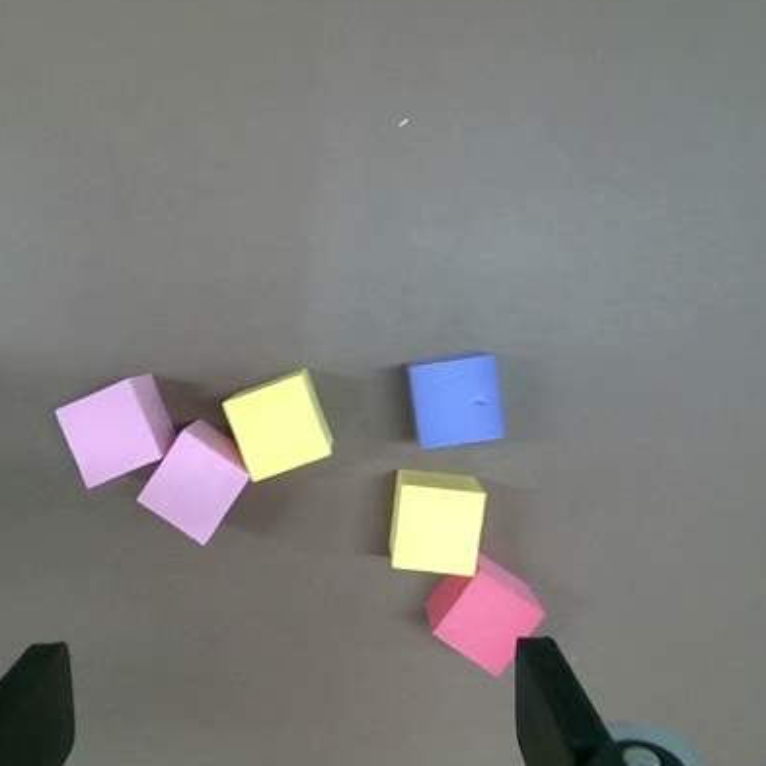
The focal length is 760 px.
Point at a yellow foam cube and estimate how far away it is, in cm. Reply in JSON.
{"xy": [281, 429], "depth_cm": 54.1}
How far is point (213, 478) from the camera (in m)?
0.546
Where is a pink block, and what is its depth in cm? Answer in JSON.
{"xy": [119, 429], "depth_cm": 54.2}
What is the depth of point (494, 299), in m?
0.587
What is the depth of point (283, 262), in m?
0.589
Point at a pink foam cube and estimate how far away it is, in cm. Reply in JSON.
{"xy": [197, 482], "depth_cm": 54.7}
